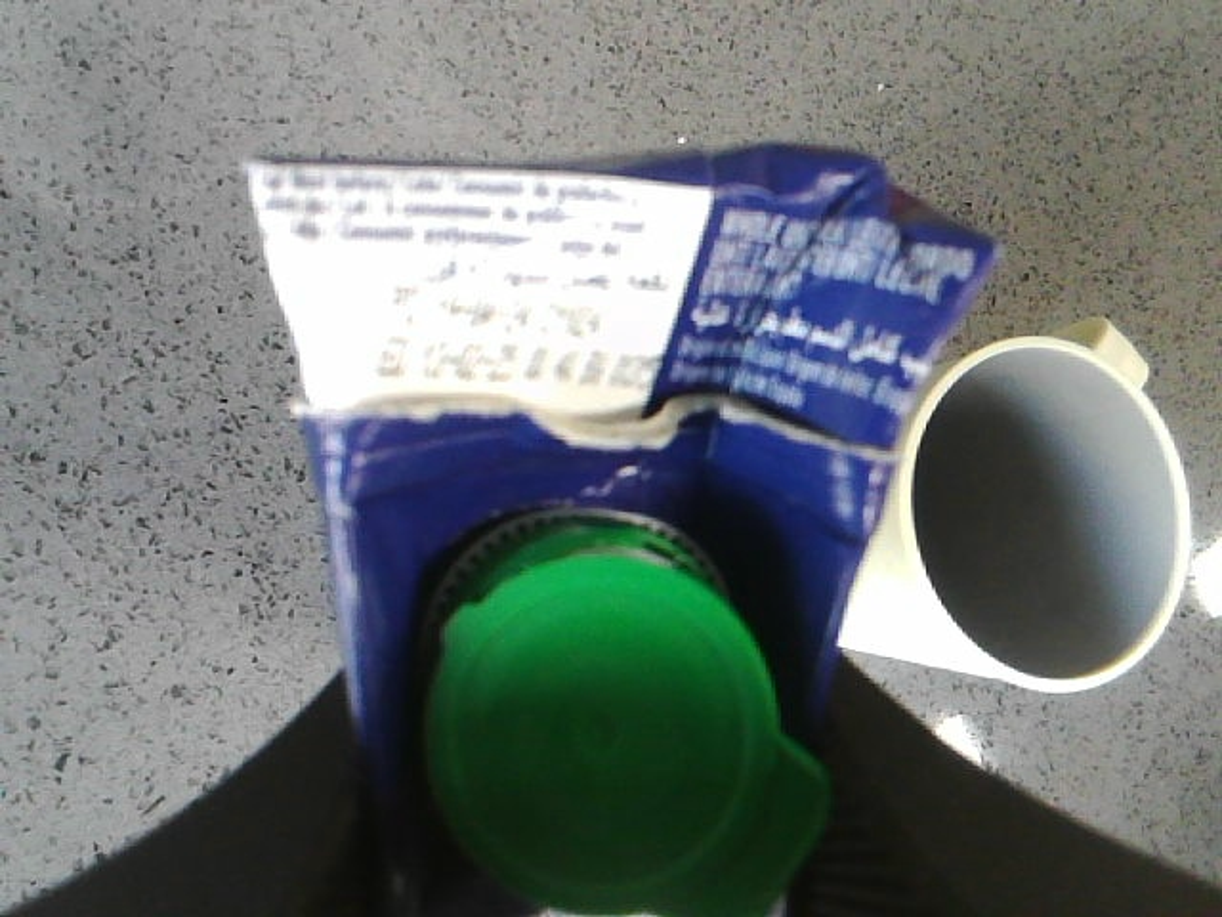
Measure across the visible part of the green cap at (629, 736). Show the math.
Physical size ≈ 2.8 cm
Edges: (452, 831), (764, 664)
Apparent size = √((764 - 452)² + (831 - 664)²) = 354 px
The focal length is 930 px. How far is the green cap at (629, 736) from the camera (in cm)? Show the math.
Distance = focal length · physical size / apparent size = 930 · 2.8 / 354 = 7.4 cm
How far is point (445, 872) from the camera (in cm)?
8.6
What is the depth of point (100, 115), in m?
0.275
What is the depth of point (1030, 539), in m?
0.269
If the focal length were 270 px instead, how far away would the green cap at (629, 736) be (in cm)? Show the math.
Distance = focal length · physical size / apparent size = 270 · 2.8 / 354 = 2.1 cm
